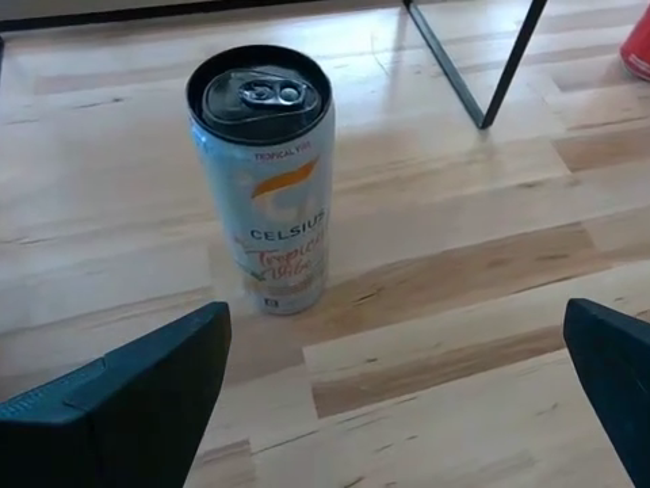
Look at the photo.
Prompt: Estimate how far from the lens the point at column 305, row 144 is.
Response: Maybe 16.1 centimeters.

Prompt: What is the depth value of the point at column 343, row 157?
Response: It's roughly 35.5 centimeters from the lens.

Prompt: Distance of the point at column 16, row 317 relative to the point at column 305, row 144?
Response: About 23.5 centimeters apart.

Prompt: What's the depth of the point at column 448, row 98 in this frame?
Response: Looks like 39.5 centimeters.

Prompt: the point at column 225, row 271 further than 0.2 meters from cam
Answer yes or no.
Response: Yes

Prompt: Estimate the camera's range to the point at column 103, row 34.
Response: It's roughly 42.9 centimeters from the lens.

